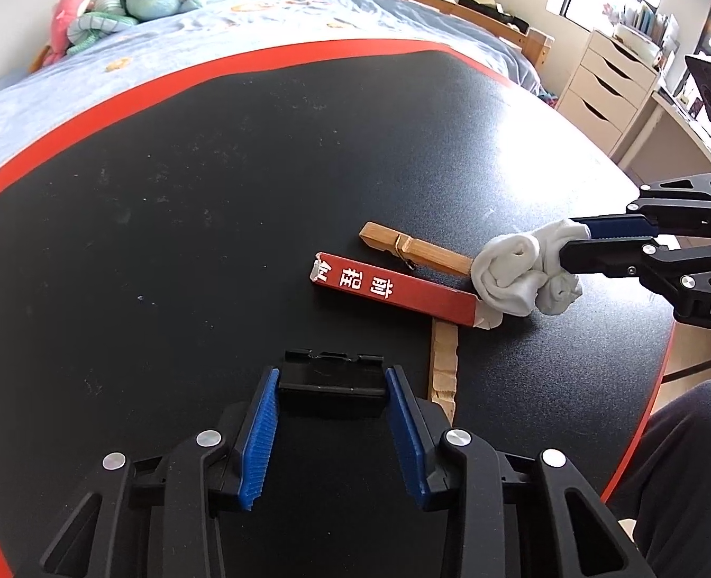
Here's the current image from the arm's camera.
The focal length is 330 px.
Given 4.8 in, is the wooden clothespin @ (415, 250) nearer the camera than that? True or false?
False.

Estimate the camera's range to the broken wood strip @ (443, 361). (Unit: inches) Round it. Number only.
6

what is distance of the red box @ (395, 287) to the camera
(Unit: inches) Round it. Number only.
6

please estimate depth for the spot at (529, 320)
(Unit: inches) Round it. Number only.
7

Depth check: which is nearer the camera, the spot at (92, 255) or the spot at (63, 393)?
spot at (63, 393)

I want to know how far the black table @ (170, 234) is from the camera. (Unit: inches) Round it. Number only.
6

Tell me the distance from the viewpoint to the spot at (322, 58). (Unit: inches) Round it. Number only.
12

